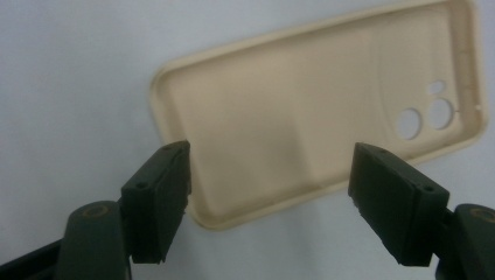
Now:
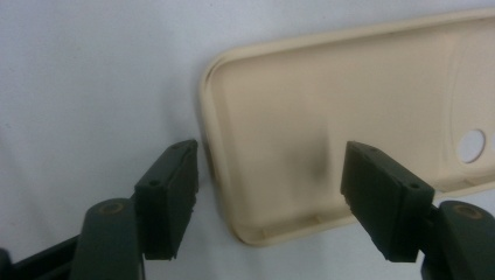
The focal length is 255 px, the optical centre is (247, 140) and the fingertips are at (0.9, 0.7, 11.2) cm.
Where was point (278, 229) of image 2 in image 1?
[236, 213]
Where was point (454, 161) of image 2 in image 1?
[395, 140]
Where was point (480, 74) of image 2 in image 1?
[400, 60]
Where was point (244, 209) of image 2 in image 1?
[203, 199]
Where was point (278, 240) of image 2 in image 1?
[235, 223]
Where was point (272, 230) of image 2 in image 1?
[231, 215]
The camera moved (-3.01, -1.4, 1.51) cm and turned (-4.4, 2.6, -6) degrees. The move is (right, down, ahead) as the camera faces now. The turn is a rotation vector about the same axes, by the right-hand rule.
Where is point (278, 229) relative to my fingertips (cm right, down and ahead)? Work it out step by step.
Match in image 1: (236, 213)
Lens distortion: small
Corrected for the turn = (236, 213) rotated by (4.4, -2.6, 6) degrees = (218, 190)
Parallax in x = 218 - 278 = -60 px
Pixels from centre = 218 - 247 = -29 px
Depth = (focal length * move right - pixels from centre * move ahead) / parallax = (255 * (-3.01) - (-29) * 1.51) / (-60) = (-767.55 - (-43.79)) / (-60) = -723.76 / (-60) = 12.1 cm
Right of the camera = (x - centre x) * depth / focal length = (278 - 247) * 12.1 / 255 = 1.5 cm
Down from the camera = (y - centre y) * depth / focal length = (229 - 140) * 12.1 / 255 = 4.2 cm
From the fingertips = (right, down, depth) - fingertips = (1.5, 4.2, 12.1) - (0.9, 0.7, 11.2) = (0.6, 3.5, 0.9) cm
Between the fingers? no
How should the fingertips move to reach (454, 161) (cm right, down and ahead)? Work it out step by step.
Match in image 1: (395, 140)
Lens distortion: small
Corrected for the turn = (395, 140) rotated by (4.4, -2.6, 6) degrees = (380, 135)
Parallax in x = 380 - 454 = -74 px
Pixels from centre = 380 - 247 = 133 px
Depth = (focal length * move right - pixels from centre * move ahead) / parallax = (255 * (-3.01) - 133 * 1.51) / (-74) = (-767.55 - 200.83) / (-74) = -968.38 / (-74) = 13.1 cm
Right of the camera ~ 10.8 cm
Down from the camera ~ 1.1 cm
From the fingertips = (right, down, depth) - fingertips = (10.8, 1.1, 13.1) - (0.9, 0.7, 11.2) = (9.9, 0.4, 1.9) cm
Between the fingers? no
